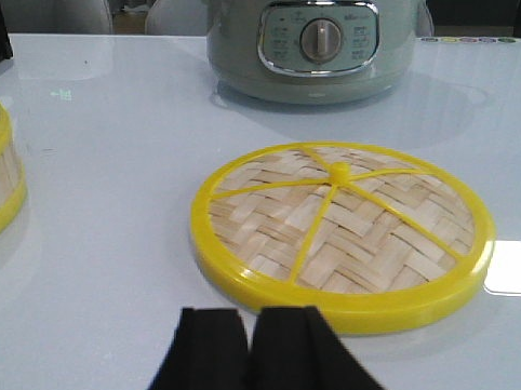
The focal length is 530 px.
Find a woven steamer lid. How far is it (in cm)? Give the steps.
Location: (363, 232)
Edges: (197, 195), (484, 273)
Apparent size = sqrt((484 - 197)^2 + (273 - 195)^2) = 297 px
Actual size ≈ 21.0 cm
Distance from the camera = focal length * actual size / apparent size = 530 * 21.0 / 297 = 37.5 cm
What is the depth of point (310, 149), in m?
0.469
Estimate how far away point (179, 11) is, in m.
0.913
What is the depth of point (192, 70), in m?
0.716
